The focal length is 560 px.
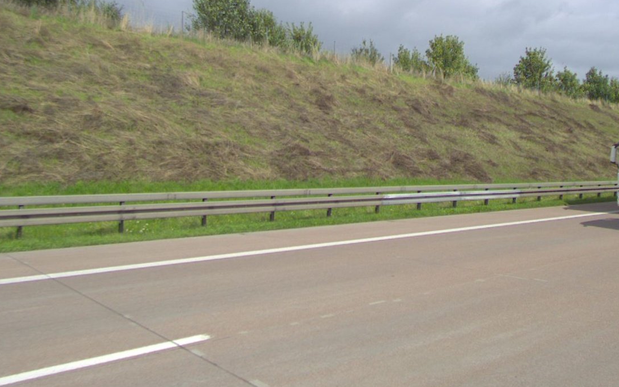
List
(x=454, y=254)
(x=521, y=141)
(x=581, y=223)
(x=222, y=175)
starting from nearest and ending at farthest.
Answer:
(x=454, y=254) → (x=581, y=223) → (x=222, y=175) → (x=521, y=141)

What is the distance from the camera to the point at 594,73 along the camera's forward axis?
227 ft

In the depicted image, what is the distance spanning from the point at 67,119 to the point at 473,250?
13.7 metres

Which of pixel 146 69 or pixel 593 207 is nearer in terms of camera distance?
pixel 593 207

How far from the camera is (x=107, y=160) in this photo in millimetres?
16960

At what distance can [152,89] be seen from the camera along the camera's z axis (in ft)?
72.6

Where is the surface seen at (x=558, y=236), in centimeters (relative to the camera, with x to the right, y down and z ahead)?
(551, 91, 1228)

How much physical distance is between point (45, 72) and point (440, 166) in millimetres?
17398

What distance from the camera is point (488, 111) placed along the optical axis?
38555 mm

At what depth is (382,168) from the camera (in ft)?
79.9

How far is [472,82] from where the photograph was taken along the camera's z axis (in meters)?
43.5

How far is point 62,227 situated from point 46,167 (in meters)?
3.10

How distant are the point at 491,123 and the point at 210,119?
22.1m

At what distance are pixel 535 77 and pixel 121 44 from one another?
153ft

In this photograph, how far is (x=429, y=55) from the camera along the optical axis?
5111cm

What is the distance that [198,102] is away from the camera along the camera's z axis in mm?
22717

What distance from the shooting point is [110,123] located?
62.0ft

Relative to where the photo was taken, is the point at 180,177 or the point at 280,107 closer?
the point at 180,177

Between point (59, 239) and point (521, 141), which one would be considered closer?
point (59, 239)

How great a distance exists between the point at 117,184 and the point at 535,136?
30.4m

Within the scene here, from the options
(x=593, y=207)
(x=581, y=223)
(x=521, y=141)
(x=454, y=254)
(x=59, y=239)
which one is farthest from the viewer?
(x=521, y=141)

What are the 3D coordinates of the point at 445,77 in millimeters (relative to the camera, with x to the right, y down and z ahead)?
(10226, -8379, 41504)

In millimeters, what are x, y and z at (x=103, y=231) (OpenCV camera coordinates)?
(-4380, 777, 12229)
